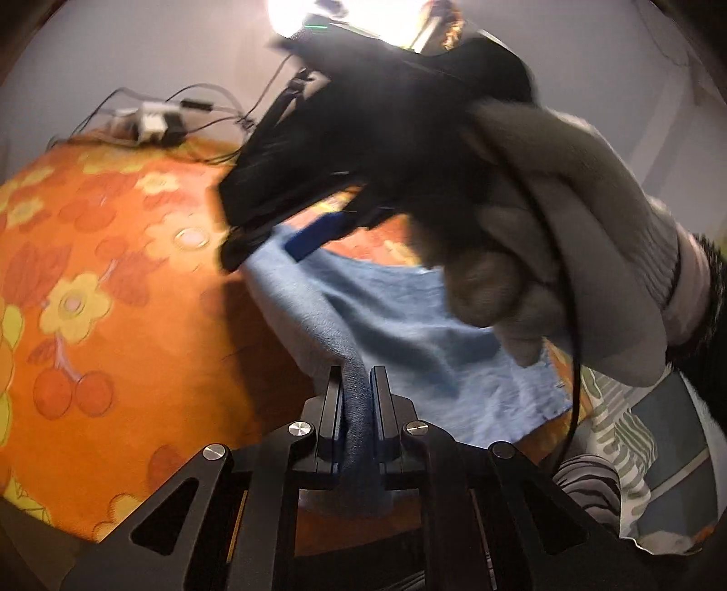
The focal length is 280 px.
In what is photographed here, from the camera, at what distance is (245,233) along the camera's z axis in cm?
13.1

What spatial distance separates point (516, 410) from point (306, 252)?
25.6 centimetres

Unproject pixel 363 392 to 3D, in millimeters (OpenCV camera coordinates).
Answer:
(2, 39, 116)

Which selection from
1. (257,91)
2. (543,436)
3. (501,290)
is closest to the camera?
(501,290)

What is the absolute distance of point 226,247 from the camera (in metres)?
0.15

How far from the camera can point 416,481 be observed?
67 mm

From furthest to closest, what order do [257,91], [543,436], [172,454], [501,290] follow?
[257,91], [543,436], [172,454], [501,290]

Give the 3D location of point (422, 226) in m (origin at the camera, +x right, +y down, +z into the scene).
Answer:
(0.025, -0.029, 0.103)

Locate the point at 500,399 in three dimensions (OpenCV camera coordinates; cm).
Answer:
(14.8, 10.2, 25.6)

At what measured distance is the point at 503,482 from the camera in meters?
0.06

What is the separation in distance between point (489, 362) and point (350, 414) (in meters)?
0.25

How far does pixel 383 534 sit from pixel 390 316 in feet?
0.62

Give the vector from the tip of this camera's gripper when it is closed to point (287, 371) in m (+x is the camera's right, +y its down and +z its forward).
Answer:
(-0.052, 0.016, 0.063)

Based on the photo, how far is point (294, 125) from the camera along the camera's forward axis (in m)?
0.08

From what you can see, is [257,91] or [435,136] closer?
[435,136]

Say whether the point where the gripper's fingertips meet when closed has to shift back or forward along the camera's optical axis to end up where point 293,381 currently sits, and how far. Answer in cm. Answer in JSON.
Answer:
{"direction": "forward", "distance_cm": 5.9}

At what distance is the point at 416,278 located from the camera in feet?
1.10

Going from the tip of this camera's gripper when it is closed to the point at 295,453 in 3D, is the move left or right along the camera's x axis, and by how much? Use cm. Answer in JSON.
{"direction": "left", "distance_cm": 1.9}

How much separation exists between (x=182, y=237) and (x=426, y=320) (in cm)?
26.7

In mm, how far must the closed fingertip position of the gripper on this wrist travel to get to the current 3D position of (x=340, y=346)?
16

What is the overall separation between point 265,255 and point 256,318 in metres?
0.06

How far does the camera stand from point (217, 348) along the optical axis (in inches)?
7.01

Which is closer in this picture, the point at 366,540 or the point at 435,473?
the point at 435,473

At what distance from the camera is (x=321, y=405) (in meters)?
0.10

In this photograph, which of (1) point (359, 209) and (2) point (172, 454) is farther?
(1) point (359, 209)

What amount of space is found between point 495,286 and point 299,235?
0.14 m

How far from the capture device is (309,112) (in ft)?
0.26
